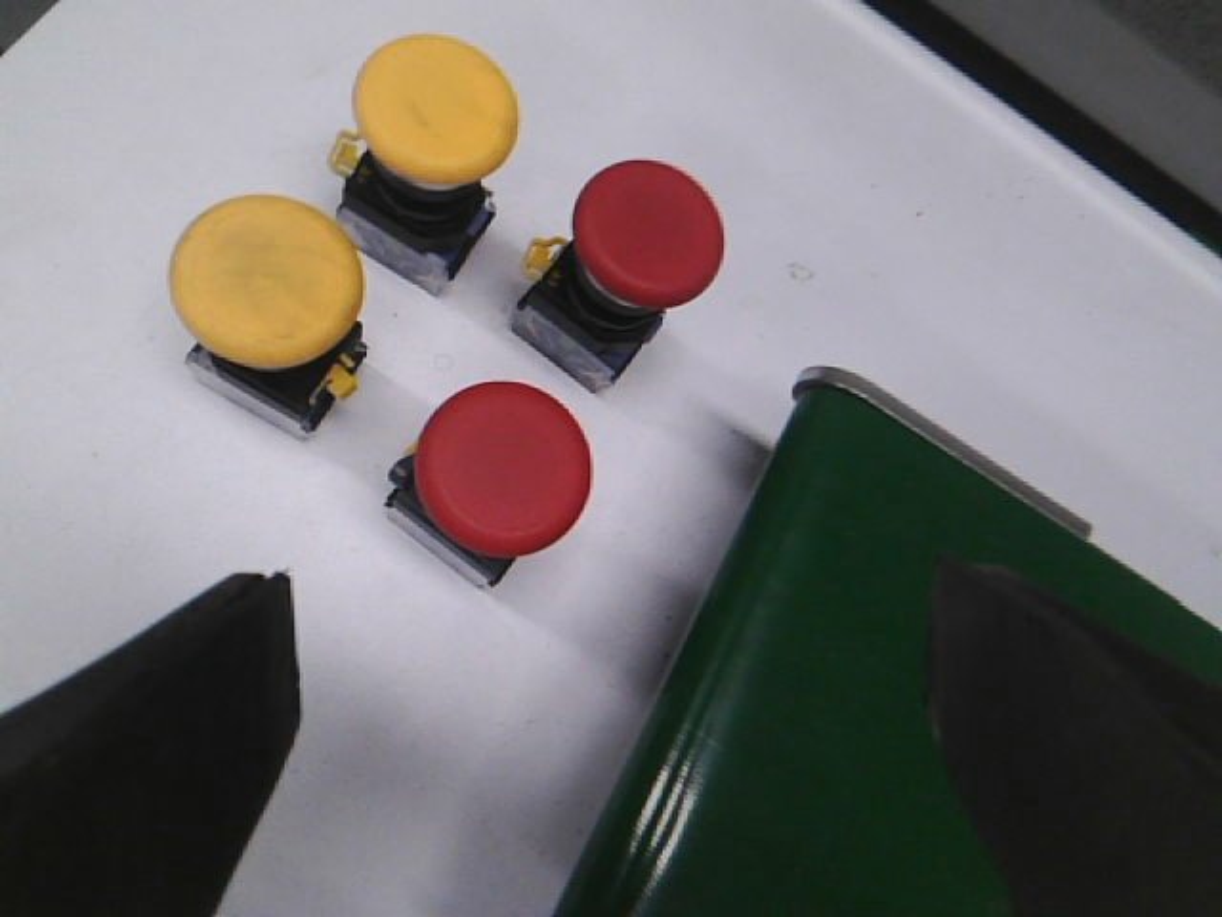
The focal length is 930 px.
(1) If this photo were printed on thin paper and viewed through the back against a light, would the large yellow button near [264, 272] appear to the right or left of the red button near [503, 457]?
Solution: right
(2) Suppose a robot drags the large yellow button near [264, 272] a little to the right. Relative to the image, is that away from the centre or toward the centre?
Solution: toward the centre
